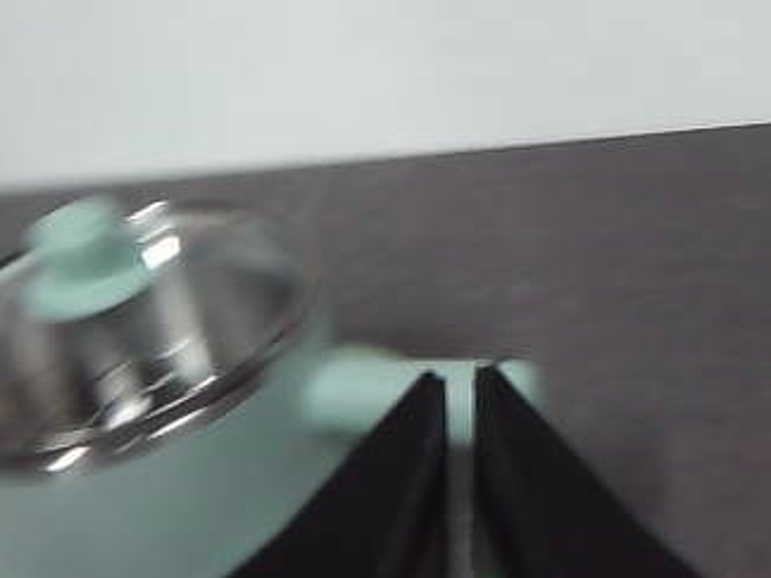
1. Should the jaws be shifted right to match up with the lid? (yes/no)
No
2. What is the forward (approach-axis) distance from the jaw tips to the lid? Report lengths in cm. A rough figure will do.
About 26cm
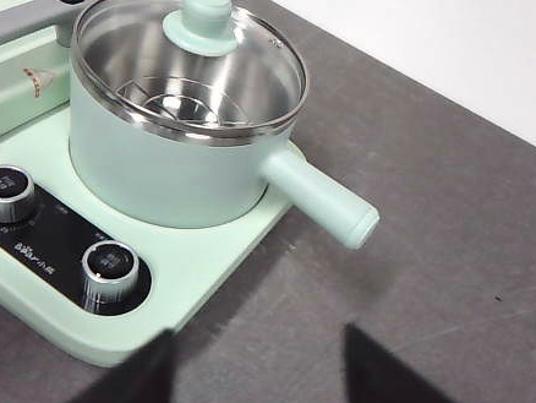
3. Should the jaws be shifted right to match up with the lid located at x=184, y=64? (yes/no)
No
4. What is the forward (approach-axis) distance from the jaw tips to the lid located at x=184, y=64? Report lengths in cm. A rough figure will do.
About 29cm
